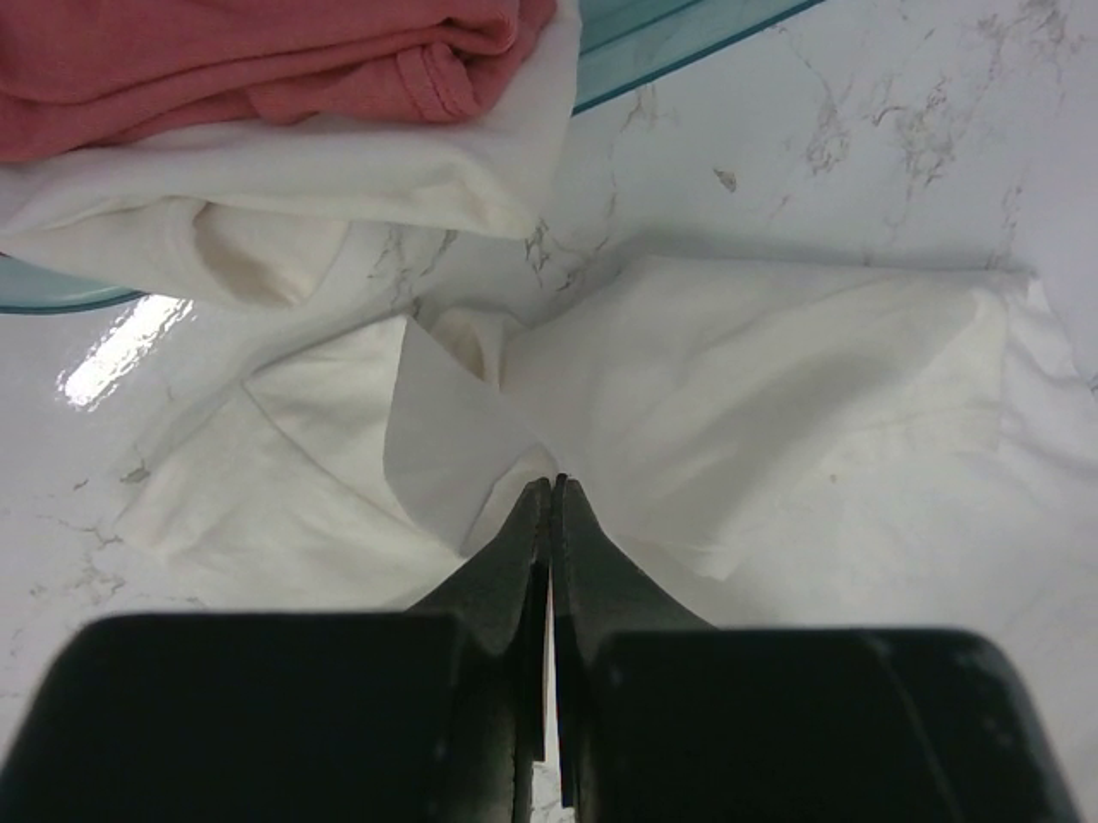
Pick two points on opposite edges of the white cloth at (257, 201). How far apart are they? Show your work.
Actual size: about 13.3 cm
Edges: (43, 265), (569, 110)
Size in pixels = sqrt((569 - 43)^2 + (265 - 110)^2) = 548 px
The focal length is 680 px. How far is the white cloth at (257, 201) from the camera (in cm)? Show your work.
Distance = focal length * actual size / size in pixels = 680 * 13.3 / 548 = 16.5 cm
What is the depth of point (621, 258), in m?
0.270
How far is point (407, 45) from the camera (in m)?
0.144
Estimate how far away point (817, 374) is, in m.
0.303
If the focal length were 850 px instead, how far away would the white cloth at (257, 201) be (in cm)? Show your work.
Distance = focal length * actual size / size in pixels = 850 * 13.3 / 548 = 20.6 cm
